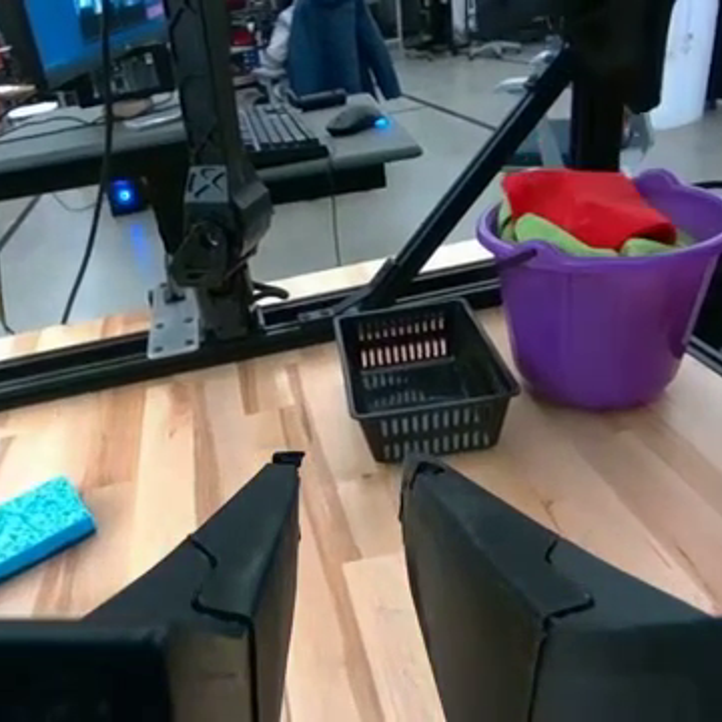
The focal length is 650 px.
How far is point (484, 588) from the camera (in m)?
0.071
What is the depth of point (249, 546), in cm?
7.3
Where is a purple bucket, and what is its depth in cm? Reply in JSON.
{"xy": [600, 311], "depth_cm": 40.3}
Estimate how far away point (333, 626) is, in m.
0.352
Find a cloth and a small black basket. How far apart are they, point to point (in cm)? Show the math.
Cloth: pixel (588, 201), depth ≈ 43.0 cm
Small black basket: pixel (440, 380), depth ≈ 53.9 cm
Difference across the image ≈ 14.2 cm
Depth difference = 53.9 - 43.0 = 10.9 cm
Total distance = √(difference across the image² + depth difference²) = √(14.2² + 10.9²) = 17.9 cm
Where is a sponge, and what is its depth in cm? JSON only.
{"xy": [17, 534], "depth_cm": 43.4}
